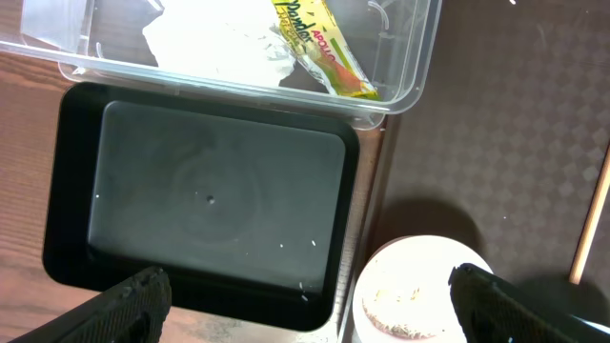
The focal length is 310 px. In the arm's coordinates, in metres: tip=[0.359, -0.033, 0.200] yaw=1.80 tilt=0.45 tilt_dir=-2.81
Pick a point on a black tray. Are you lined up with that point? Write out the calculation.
Black tray: pixel (202, 187)
Spot straight below the gripper: (316, 204)
Gap right in the image ≈ -0.114 m
Gap up in the image ≈ 0.015 m
Image right, in the arm's axes = (cos(yaw), sin(yaw)) = (cos(1.80), sin(1.80)) = (-0.227, 0.974)
Image up, in the arm's axes = (-sin(yaw), cos(yaw)) = (-0.974, -0.227)
Move = gap right × image right + gap up × image up = -0.114 × (-0.227, 0.974) + 0.015 × (-0.974, -0.227) = (0.011, -0.114) m
New position = tip + move = (0.359, -0.033) + (0.011, -0.114) = (0.370, -0.147) m
Length of the move = √(0.011² + (-0.114)²) = 0.115 m
Lined up (within 0.02 m)? 0.115 ≥ 0.02, so no
